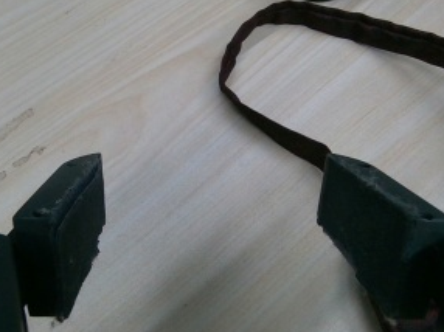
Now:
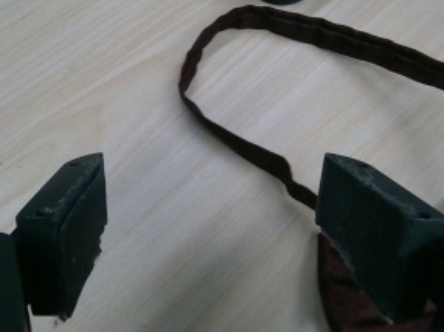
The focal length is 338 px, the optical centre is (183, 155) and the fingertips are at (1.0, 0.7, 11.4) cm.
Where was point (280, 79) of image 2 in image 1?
[318, 72]
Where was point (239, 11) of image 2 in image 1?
[278, 6]
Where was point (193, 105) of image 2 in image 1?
[233, 94]
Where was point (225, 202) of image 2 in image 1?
[264, 189]
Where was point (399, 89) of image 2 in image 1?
[440, 82]
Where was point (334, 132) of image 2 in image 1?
[373, 124]
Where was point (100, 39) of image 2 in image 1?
[140, 33]
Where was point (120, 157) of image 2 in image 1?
[160, 144]
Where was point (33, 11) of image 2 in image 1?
[76, 6]
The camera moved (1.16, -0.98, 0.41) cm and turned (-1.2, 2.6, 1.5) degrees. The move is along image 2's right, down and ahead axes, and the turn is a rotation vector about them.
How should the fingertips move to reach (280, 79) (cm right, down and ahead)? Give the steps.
In image 1: (318, 72)
Lens distortion: small
Corrected for the turn = (318, 72) rotated by (1.2, -2.6, -1.5) degrees = (299, 63)
Disparity in x = 299 − 280 = 19 px
Pixels from centre = 299 − 183 = 116 px
Depth = (focal length × move right − pixels from centre × move ahead) / disparity = (338 × 1.16 − 116 × 0.41) / 19 = (392.08 − 47.56) / 19 = 344.52 / 19 = 18.1 cm
Right of the camera = (x − centre x) × depth / focal length = (280 − 183) × 18.1 / 338 = 5.2 cm
Down from the camera = (y − centre y) × depth / focal length = (79 − 155) × 18.1 / 338 = -4.1 cm
From the fingertips = (right, down, depth) − fingertips = (5.2, -4.1, 18.1) − (1.0, 0.7, 11.4) = (4.2, -4.8, 6.7) cm
Is that point where the fingertips would close? no
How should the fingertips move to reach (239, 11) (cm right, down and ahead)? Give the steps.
In image 1: (278, 6)
Lens distortion: small
Corrected for the turn = (278, 6) rotated by (1.2, -2.6, -1.5) degrees = (258, -3)
Disparity in x = 258 − 239 = 19 px
Pixels from centre = 258 − 183 = 75 px
Depth = (focal length × move right − pixels from centre × move ahead) / disparity = (338 × 1.16 − 75 × 0.41) / 19 = (392.08 − 30.75) / 19 = 361.33 / 19 = 19.0 cm
Right of the camera = (x − centre x) × depth / focal length = (239 − 183) × 19.0 / 338 = 3.1 cm
Down from the camera = (y − centre y) × depth / focal length = (11 − 155) × 19.0 / 338 = -8.1 cm
From the fingertips = (right, down, depth) − fingertips = (3.1, -8.1, 19.0) − (1.0, 0.7, 11.4) = (2.1, -8.8, 7.6) cm
Is that point where the fingertips would close? no
